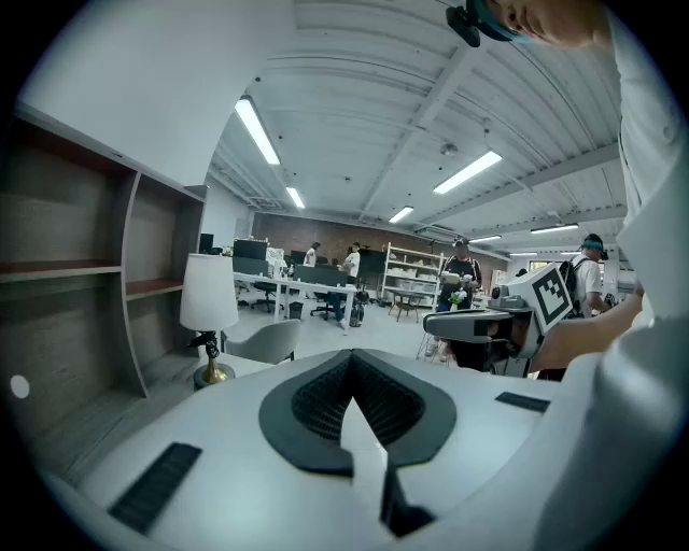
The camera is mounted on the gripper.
### Given the spot at 296,129 and the table lamp at 210,298, return the one closer to the camera.
table lamp at 210,298

### Camera distance of the spot at 343,305 (feet)? A rough figure will do.
10

### Along the viewing direction, how far away is the spot at 489,217 (feet)? A rough figure will do.
11

### Let me know the depth of the spot at 392,241. Answer in feet. A rough figure will do.
16

### How far off is the spot at 229,182 from whoever took this picture (feet)? A rough figure will do.
10

### How far is the table lamp at 210,298 located from the spot at 229,182 (feet)? A rough figure will do.
14

